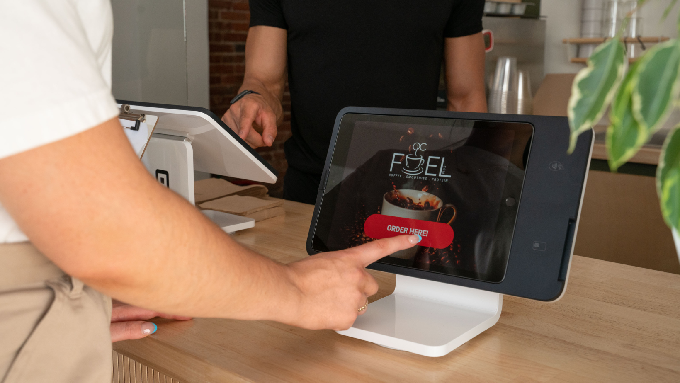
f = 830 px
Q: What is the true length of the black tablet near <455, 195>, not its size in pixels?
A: 28.0 cm
